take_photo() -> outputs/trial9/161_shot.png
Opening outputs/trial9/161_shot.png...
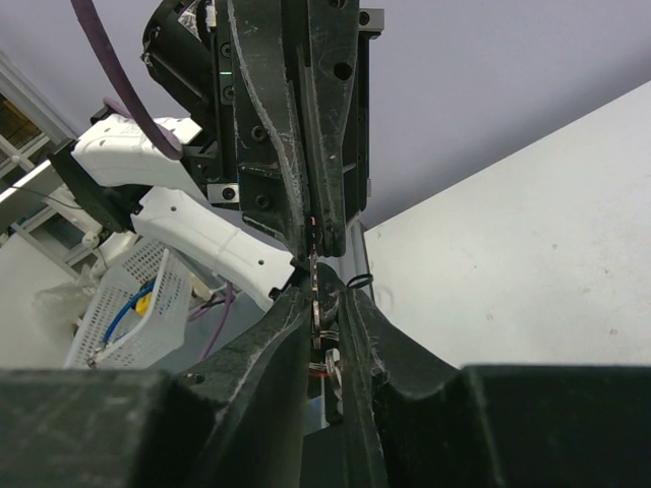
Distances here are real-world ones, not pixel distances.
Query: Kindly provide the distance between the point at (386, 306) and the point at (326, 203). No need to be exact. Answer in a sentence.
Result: The straight-line distance between the point at (386, 306) and the point at (326, 203) is 0.49 metres.
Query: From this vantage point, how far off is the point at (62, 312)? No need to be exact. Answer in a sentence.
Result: Relative to the camera, the point at (62, 312) sits at a depth of 2.52 metres.
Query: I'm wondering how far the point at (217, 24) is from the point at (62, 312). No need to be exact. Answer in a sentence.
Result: The Euclidean distance from the point at (62, 312) to the point at (217, 24) measures 2.78 metres.
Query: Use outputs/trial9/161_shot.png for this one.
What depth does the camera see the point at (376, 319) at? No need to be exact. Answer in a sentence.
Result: The camera depth at the point at (376, 319) is 0.11 metres.
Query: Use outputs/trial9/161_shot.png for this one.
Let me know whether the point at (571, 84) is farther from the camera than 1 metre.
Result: no
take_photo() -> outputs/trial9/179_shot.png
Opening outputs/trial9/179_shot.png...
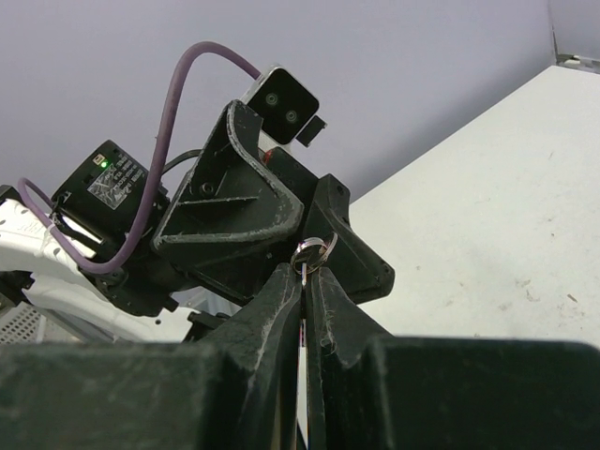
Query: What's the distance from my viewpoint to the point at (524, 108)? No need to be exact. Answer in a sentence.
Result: The z-distance from the camera to the point at (524, 108) is 0.71 metres.
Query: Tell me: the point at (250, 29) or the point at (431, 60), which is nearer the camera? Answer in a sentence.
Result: Between the point at (431, 60) and the point at (250, 29), the nearer to the camera turns out to be the point at (250, 29).
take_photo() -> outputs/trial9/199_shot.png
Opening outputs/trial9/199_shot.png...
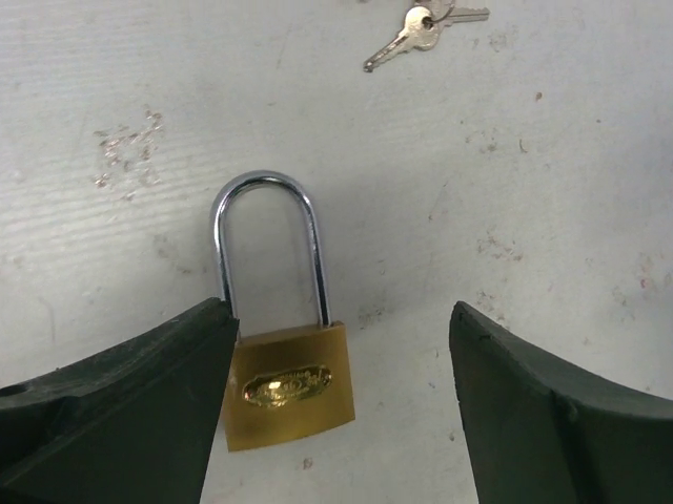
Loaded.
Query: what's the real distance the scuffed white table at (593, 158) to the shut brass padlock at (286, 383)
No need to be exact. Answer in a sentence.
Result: The distance separating the scuffed white table at (593, 158) and the shut brass padlock at (286, 383) is roughly 0.21 metres.
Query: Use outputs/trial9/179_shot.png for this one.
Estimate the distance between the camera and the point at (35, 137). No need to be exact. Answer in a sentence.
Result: Along the camera's viewing axis, the point at (35, 137) is 0.61 metres out.
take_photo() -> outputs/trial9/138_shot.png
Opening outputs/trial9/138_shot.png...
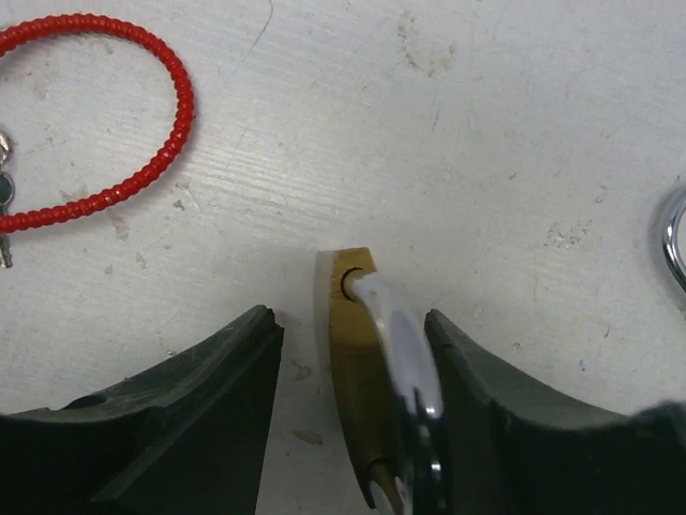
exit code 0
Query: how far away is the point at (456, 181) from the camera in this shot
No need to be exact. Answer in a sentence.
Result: The point at (456, 181) sits 0.17 metres from the camera.
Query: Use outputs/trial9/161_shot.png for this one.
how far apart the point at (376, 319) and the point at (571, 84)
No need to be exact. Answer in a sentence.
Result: The point at (376, 319) and the point at (571, 84) sit about 0.73 metres from each other.
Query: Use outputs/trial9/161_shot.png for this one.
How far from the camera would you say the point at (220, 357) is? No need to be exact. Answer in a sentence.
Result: The estimated depth of the point at (220, 357) from the camera is 0.09 metres.
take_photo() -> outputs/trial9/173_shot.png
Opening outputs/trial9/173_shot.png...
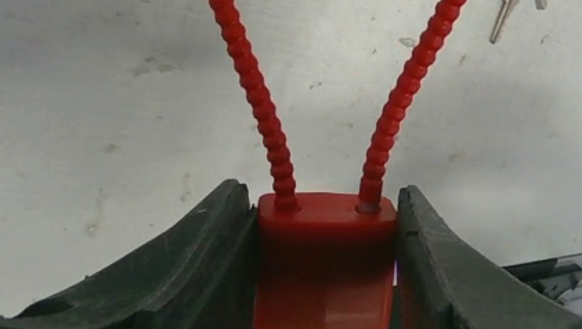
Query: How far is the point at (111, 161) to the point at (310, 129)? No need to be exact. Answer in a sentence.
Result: A string stretched from the point at (111, 161) to the point at (310, 129) would measure 0.08 metres.
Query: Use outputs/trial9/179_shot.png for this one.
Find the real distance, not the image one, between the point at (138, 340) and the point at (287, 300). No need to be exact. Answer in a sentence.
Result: The segment joining the point at (138, 340) and the point at (287, 300) has a length of 0.43 metres.
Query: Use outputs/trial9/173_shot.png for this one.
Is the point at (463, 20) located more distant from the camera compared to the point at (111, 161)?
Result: yes
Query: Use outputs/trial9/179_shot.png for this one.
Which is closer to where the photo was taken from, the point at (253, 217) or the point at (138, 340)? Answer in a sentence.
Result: Comparing the point at (253, 217) and the point at (138, 340), the smaller distance from the camera belongs to the point at (253, 217).
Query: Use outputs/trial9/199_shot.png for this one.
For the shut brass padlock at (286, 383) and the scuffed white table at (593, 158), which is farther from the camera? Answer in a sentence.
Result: Depth comparison of the shut brass padlock at (286, 383) and the scuffed white table at (593, 158): the farther is the scuffed white table.
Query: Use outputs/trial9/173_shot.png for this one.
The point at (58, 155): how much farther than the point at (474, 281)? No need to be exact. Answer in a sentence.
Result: The point at (58, 155) is farther from the camera than the point at (474, 281) by 0.13 metres.
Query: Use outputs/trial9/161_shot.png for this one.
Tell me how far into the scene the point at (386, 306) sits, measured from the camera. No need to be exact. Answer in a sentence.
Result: The z-distance from the camera to the point at (386, 306) is 0.62 metres.
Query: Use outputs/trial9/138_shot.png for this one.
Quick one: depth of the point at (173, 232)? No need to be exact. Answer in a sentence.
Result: Relative to the camera, the point at (173, 232) sits at a depth of 0.16 metres.
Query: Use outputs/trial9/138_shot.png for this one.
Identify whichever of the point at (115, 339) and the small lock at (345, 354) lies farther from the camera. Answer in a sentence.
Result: Of the point at (115, 339) and the small lock at (345, 354), the one farther from the camera is the point at (115, 339).
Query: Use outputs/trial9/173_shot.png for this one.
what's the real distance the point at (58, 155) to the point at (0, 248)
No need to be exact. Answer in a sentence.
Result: As the crow flies, the point at (58, 155) to the point at (0, 248) is 0.04 metres.
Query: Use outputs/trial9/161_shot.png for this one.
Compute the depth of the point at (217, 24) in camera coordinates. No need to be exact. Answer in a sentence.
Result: Measured from the camera, the point at (217, 24) is 0.19 metres away.
